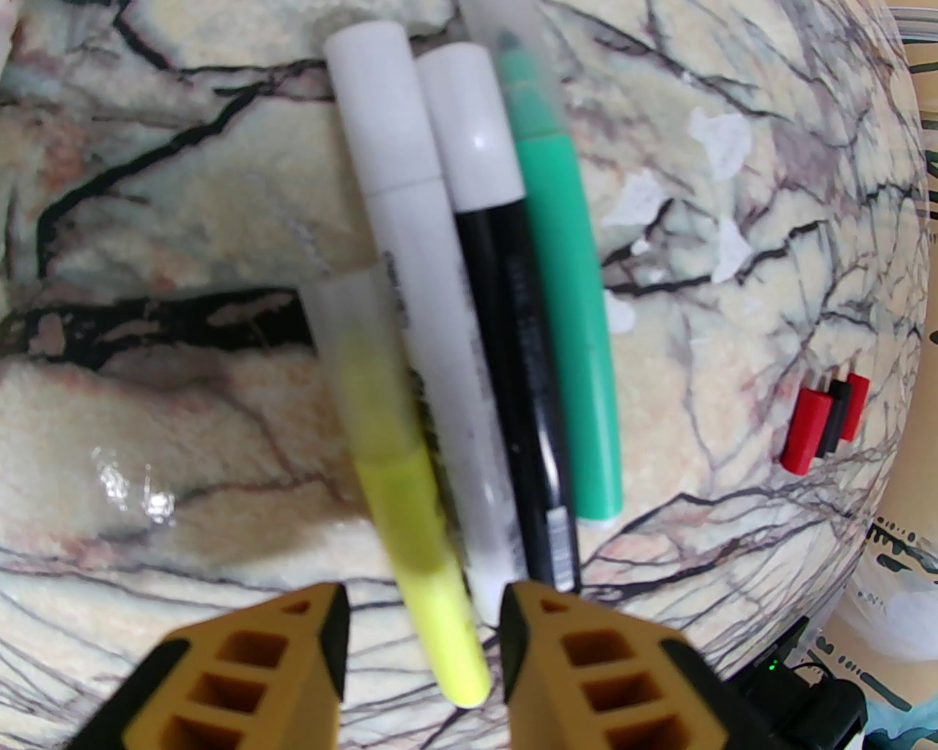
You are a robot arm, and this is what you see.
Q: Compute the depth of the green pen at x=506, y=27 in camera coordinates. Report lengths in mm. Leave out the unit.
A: 84
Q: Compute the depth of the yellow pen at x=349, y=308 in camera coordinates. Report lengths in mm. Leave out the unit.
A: 84
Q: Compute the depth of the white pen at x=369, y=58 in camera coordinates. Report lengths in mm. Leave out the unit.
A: 70
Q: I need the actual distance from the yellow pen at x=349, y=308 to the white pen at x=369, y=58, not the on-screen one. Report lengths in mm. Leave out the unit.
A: 44
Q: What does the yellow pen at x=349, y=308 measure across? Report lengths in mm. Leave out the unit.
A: 14
